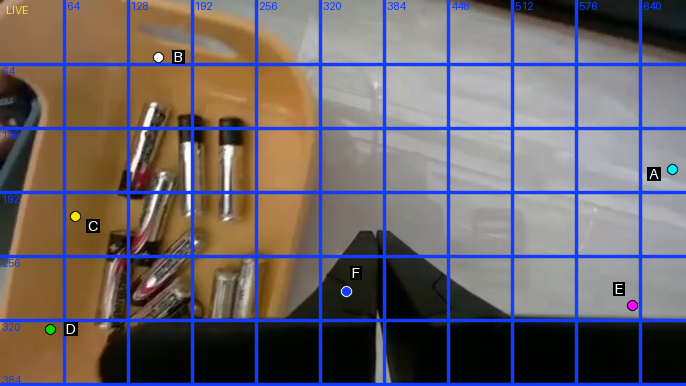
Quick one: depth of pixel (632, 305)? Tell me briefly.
The camera is separated from pixel (632, 305) by 5.2 inches.
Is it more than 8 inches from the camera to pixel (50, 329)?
no
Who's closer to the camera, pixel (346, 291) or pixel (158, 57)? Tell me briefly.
From the camera's viewpoint, the closer of pixel (346, 291) and pixel (158, 57) is pixel (346, 291).
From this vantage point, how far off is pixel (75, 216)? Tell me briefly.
The range from the camera to pixel (75, 216) is 5.5 inches.
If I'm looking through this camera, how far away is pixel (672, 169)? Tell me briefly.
Along the camera's viewing axis, pixel (672, 169) is 5.1 inches out.
